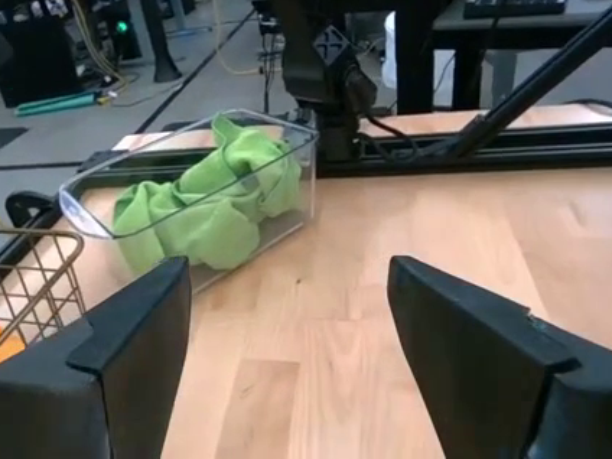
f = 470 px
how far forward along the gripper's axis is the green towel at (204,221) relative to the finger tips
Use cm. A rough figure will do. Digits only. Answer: 31
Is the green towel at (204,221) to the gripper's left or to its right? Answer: left
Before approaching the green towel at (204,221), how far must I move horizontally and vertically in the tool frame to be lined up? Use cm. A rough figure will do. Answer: 5 left, then 11 down
